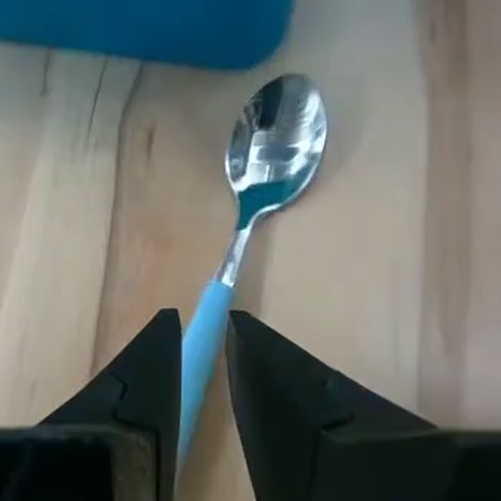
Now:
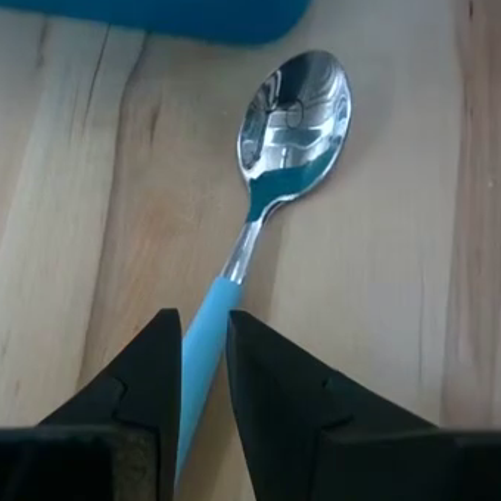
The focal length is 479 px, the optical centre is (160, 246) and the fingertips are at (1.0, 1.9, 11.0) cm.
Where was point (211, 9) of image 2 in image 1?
[197, 40]
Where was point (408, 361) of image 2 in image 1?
[387, 358]
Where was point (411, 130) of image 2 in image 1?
[383, 145]
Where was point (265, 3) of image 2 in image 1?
[245, 35]
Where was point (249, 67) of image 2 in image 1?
[233, 90]
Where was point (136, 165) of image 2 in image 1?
[135, 182]
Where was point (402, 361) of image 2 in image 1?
[381, 357]
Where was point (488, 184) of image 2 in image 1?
[454, 193]
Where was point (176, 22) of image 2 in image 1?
[166, 52]
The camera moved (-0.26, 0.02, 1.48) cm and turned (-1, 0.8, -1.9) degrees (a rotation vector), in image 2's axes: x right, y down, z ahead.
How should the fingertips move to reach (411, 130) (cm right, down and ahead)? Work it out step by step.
Match in image 1: (383, 145)
Lens distortion: small
Without the rotation = (383, 145) rotated by (1, -0.8, 1.9) degrees = (379, 144)
Parallax in x = 379 - 411 = -32 px
Pixels from centre = 379 - 160 = 219 px
Depth = (focal length * move right - pixels from centre * move ahead) / parallax = (479 * (-0.26) - 219 * 1.48) / (-32) = (-124.54 - 324.12) / (-32) = -448.66 / (-32) = 14.0 cm
Right of the camera = (x - centre x) * depth / focal length = (411 - 160) * 14.0 / 479 = 7.3 cm
Down from the camera = (y - centre y) * depth / focal length = (130 - 246) * 14.0 / 479 = -3.4 cm
From the fingertips = (right, down, depth) - fingertips = (7.3, -3.4, 14.0) - (1.0, 1.9, 11.0) = (6.3, -5.3, 3.0) cm
Between the fingers? no
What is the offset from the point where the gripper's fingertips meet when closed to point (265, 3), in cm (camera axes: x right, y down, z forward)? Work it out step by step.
Match in image 1: (245, 35)
Lens distortion: small
Without the rotation = (245, 35) rotated by (1, -0.8, 1.9) degrees = (246, 28)
Parallax in y = 28 - 3 = 25 px
Pixels from centre = 28 - 246 = -218 px
Depth = (focal length * move down - pixels from centre * move ahead) / parallax = (479 * 0.02 - (-218) * 1.48) / 25 = (9.58 - (-322.64)) / 25 = 332.22 / 25 = 13.3 cm
Right of the camera = (x - centre x) * depth / focal length = (265 - 160) * 13.3 / 479 = 2.9 cm
Down from the camera = (y - centre y) * depth / focal length = (3 - 246) * 13.3 / 479 = -6.7 cm
From the fingertips = (right, down, depth) - fingertips = (2.9, -6.7, 13.3) - (1.0, 1.9, 11.0) = (1.9, -8.6, 2.3) cm
Between the fingers? no
